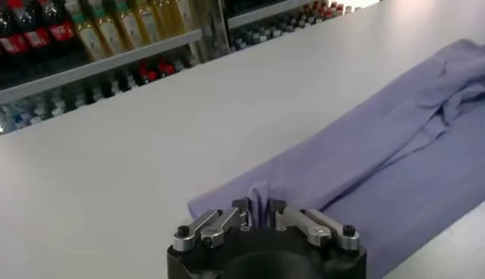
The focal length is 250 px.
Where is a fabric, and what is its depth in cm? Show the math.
Position in the image: (386, 170)
Edge pixels: (333, 123), (411, 253)
Span in pixels = sqrt((411 - 333)^2 + (253 - 123)^2) = 152 px
Actual span ≈ 17.0 cm
Depth = focal length * actual span / span in pixels = 250 * 17.0 / 152 = 28.0 cm
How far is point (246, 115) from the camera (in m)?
0.404
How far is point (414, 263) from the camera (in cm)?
22.2
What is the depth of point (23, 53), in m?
0.817
